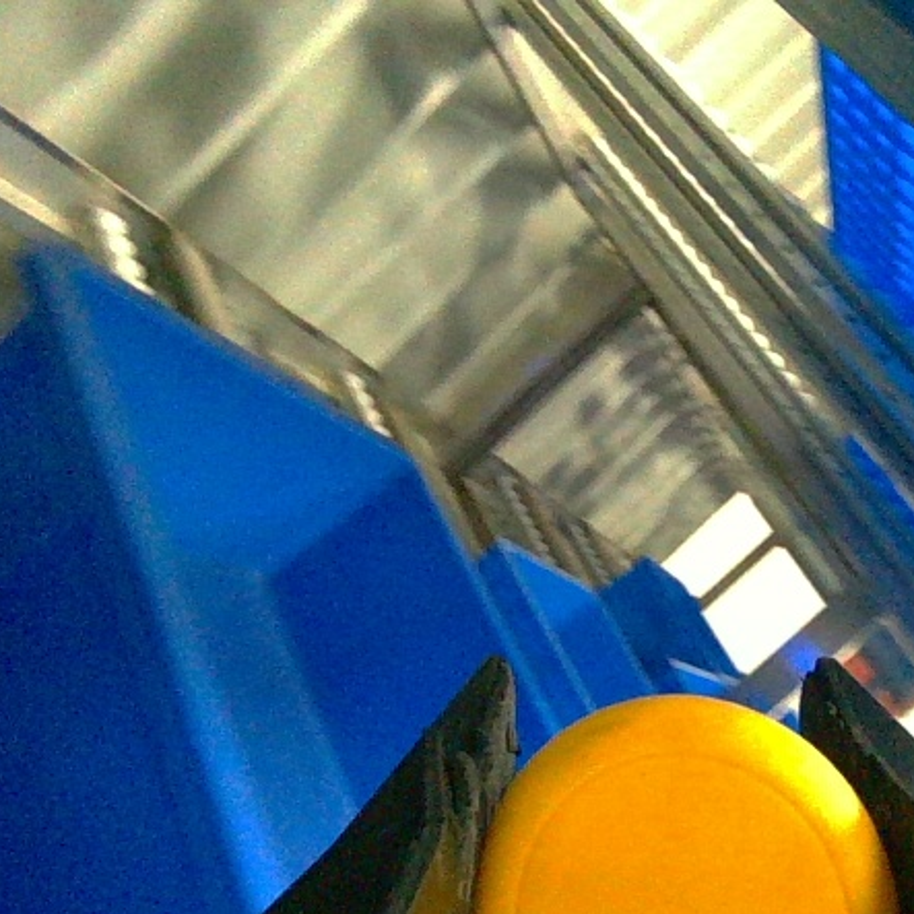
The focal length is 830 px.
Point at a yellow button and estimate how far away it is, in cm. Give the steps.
Pixel: (688, 849)
Edges: (487, 842), (879, 842)
Apparent size = 879 − 487 = 392 px
Physical size ≈ 3.6 cm
Depth = focal length × physical size ÷ apparent size = 830 × 3.6 ÷ 392 = 7.6 cm
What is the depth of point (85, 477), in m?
0.332
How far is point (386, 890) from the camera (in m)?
0.064
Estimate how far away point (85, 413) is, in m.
0.337
